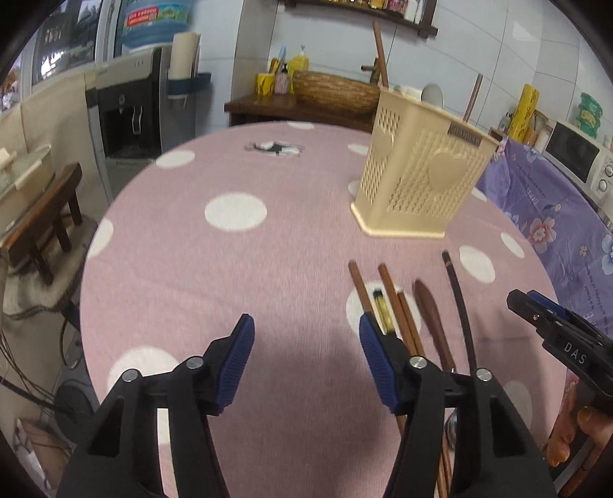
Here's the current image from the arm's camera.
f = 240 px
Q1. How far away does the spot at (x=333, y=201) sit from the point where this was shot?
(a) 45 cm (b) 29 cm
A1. (b)

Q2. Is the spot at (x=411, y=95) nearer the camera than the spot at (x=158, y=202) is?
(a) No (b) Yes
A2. (a)

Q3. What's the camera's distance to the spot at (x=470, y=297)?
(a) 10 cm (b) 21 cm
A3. (b)

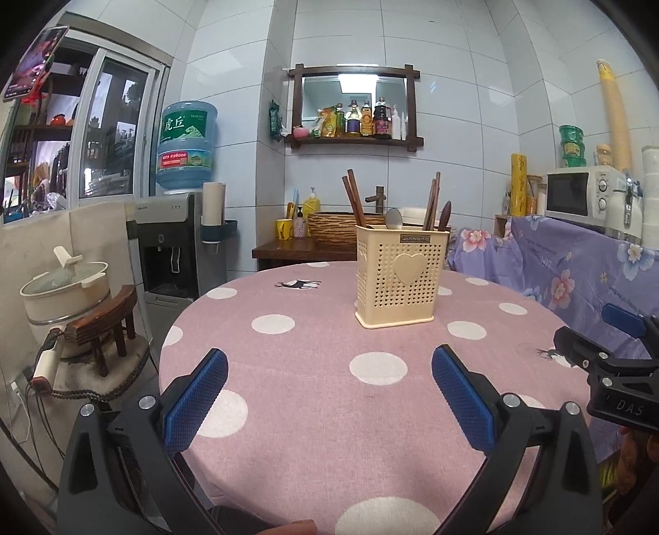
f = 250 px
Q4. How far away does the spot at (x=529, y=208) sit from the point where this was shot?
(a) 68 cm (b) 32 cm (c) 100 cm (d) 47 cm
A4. (c)

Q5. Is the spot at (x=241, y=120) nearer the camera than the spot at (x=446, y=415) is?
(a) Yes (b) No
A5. (b)

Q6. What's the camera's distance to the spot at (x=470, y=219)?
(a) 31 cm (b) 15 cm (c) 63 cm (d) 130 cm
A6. (d)

